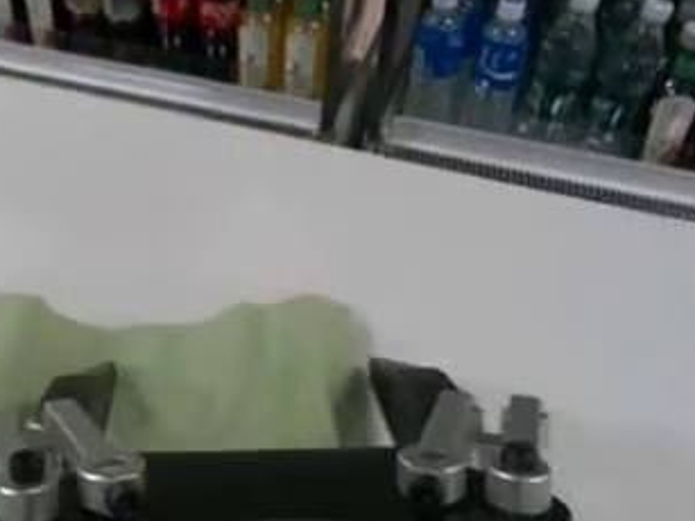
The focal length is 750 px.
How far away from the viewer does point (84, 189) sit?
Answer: About 27.8 centimeters.
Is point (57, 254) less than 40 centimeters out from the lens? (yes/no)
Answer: Yes.
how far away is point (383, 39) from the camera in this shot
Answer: About 100.8 centimeters.
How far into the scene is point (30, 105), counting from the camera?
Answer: About 31.5 centimeters.
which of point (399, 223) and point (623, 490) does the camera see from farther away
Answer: Point (399, 223).
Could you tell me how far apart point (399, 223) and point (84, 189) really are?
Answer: About 12.0 centimeters.
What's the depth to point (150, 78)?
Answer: About 108.3 centimeters.
